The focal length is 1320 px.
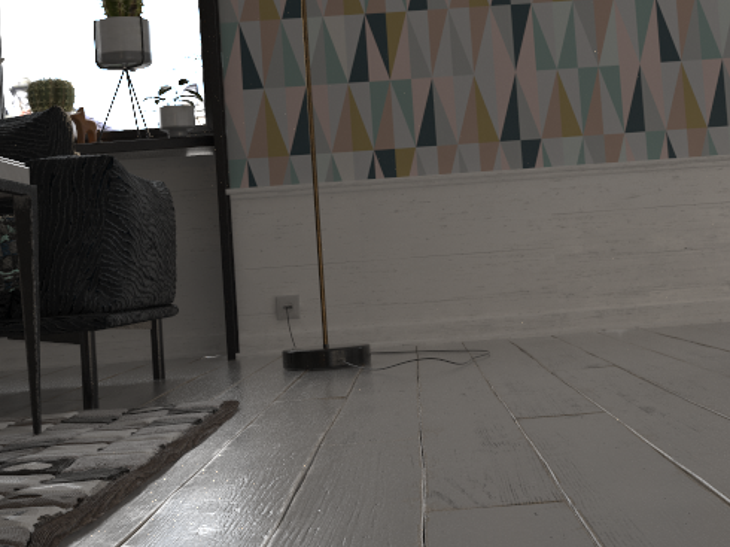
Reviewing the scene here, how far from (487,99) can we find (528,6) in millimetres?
366

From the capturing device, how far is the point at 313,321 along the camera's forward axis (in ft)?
15.4

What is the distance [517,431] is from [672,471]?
1.61ft

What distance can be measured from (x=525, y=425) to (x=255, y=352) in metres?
2.62

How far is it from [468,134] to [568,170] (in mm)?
379

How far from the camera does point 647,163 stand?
15.2 ft

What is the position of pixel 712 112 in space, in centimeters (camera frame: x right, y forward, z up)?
(125, 465, 58)

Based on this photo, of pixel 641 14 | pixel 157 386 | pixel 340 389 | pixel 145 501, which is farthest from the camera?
pixel 641 14

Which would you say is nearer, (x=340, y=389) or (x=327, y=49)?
(x=340, y=389)

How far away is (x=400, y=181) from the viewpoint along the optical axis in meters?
4.67

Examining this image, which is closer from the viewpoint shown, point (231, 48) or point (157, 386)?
point (157, 386)

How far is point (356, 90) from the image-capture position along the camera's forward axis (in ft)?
15.4

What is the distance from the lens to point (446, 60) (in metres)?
4.69

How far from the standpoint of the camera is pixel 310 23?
4708mm

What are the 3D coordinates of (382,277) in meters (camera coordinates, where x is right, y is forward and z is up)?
(0.06, 4.69, -0.01)

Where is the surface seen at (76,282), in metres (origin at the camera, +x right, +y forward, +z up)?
(-0.66, 3.07, -0.02)

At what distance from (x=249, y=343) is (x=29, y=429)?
2187 millimetres

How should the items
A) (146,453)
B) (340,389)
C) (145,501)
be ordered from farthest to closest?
1. (340,389)
2. (146,453)
3. (145,501)

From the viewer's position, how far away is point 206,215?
501 centimetres

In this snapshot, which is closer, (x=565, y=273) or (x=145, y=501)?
(x=145, y=501)

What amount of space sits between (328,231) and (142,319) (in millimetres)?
1376

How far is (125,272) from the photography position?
3.18m

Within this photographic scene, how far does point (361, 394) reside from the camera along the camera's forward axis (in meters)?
2.94
